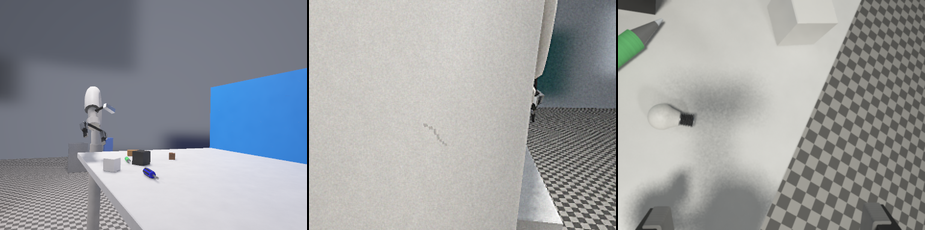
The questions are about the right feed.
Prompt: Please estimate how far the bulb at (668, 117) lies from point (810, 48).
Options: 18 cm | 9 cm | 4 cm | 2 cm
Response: 18 cm

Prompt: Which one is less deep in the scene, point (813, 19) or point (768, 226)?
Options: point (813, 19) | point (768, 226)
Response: point (813, 19)

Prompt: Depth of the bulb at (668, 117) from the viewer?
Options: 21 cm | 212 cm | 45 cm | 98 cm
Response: 21 cm

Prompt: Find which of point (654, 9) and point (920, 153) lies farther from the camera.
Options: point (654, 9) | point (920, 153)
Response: point (920, 153)

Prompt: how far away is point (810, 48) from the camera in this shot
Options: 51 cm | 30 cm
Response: 30 cm

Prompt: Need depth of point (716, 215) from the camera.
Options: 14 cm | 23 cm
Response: 23 cm

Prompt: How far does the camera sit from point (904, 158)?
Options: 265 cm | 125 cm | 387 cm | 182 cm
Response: 125 cm

